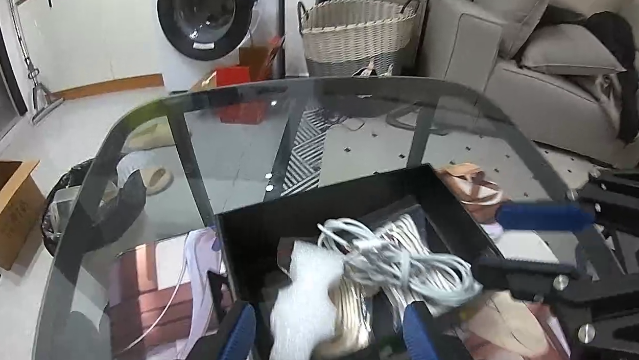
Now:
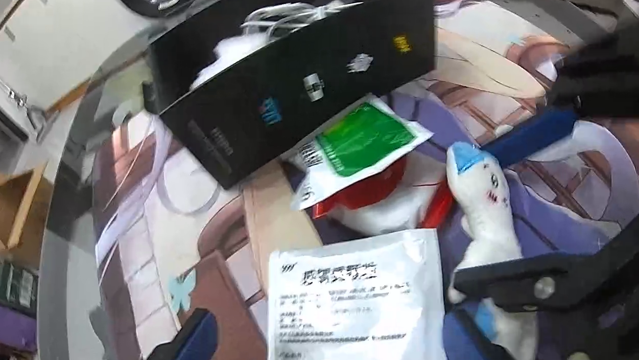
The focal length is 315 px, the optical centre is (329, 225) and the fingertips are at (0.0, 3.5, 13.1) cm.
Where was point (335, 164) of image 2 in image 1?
out of view
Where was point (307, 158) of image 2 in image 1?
out of view
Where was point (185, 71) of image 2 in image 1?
[247, 257]
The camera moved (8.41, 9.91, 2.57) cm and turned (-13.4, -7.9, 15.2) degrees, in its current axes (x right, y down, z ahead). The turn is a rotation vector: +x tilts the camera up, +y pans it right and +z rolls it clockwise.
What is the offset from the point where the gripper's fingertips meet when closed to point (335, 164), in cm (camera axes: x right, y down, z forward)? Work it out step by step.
In image 1: out of view, so can't triangulate
Estimated depth ≈ 14.0 cm
Right of the camera = (x - centre x) * depth / focal length = (335 - 329) * 14.0 / 315 = 0.3 cm
Down from the camera = (y - centre y) * depth / focal length = (164 - 225) * 14.0 / 315 = -2.7 cm
From the fingertips = (right, down, depth) - fingertips = (0.3, -2.7, 14.0) - (0.0, 3.5, 13.1) = (0.3, -6.2, 0.9) cm
Between the fingers? no
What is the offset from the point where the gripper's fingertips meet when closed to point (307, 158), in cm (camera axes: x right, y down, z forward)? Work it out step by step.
In image 1: out of view, so can't triangulate
Estimated depth ≈ 15.0 cm
Right of the camera = (x - centre x) * depth / focal length = (307 - 329) * 15.0 / 315 = -1.0 cm
Down from the camera = (y - centre y) * depth / focal length = (158 - 225) * 15.0 / 315 = -3.2 cm
From the fingertips = (right, down, depth) - fingertips = (-1.0, -3.2, 15.0) - (0.0, 3.5, 13.1) = (-1.0, -6.7, 1.9) cm
Between the fingers? no
